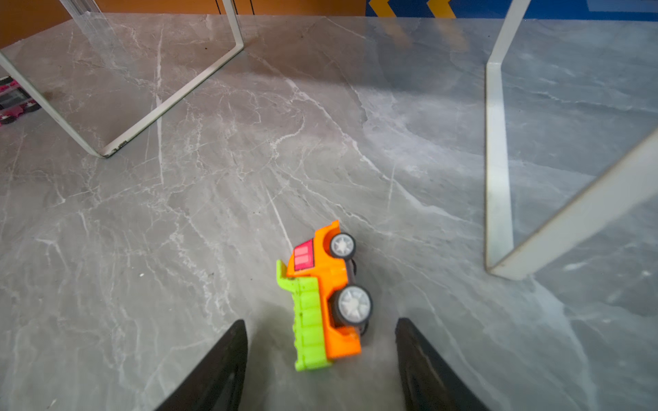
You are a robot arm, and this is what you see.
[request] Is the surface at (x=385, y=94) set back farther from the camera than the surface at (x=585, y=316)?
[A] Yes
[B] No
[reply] A
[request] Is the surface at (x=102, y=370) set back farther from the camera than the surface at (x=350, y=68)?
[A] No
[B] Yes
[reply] A
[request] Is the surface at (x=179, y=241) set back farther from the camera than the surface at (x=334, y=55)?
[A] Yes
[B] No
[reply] B
